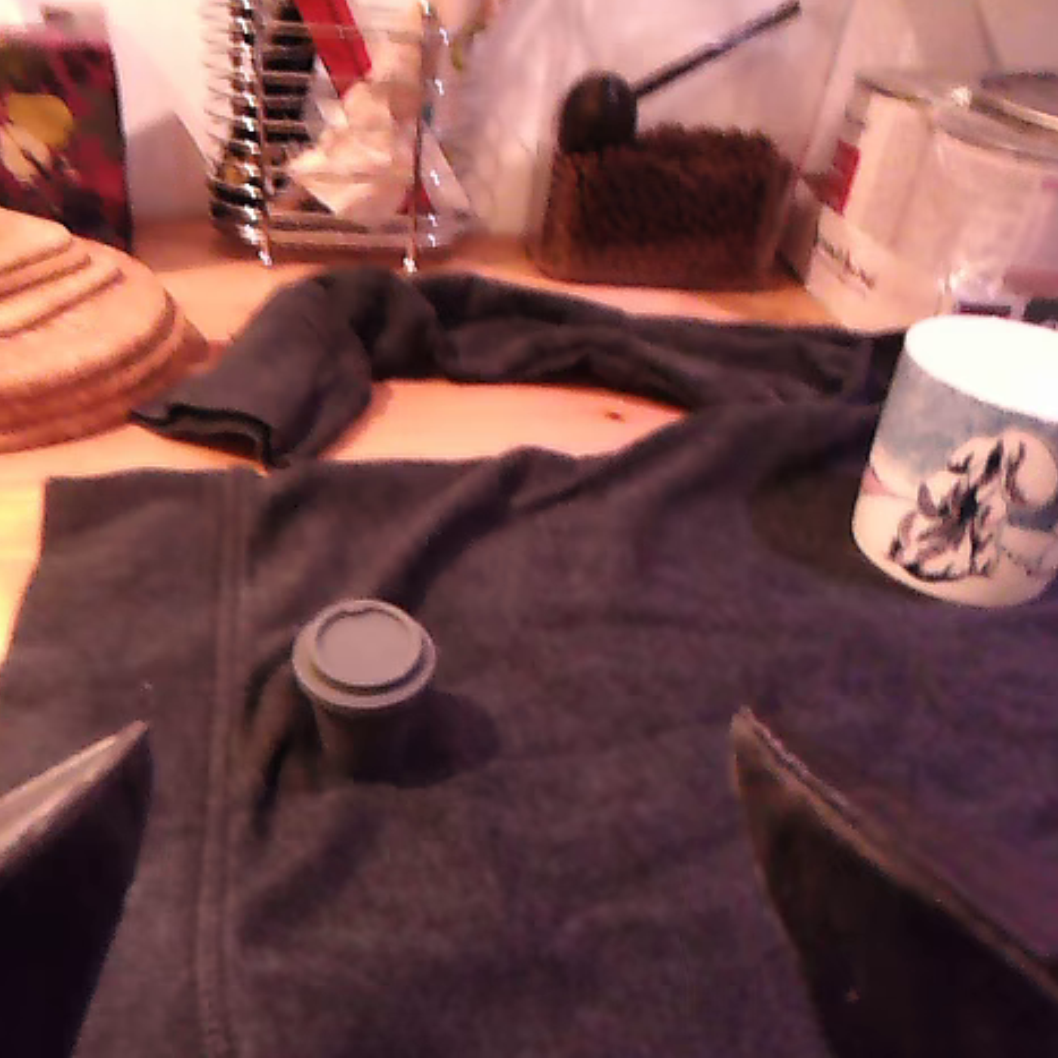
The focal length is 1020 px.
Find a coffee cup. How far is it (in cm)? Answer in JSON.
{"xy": [986, 458], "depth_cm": 34.2}
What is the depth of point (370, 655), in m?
0.262
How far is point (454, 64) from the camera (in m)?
0.568
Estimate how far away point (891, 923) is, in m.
0.080
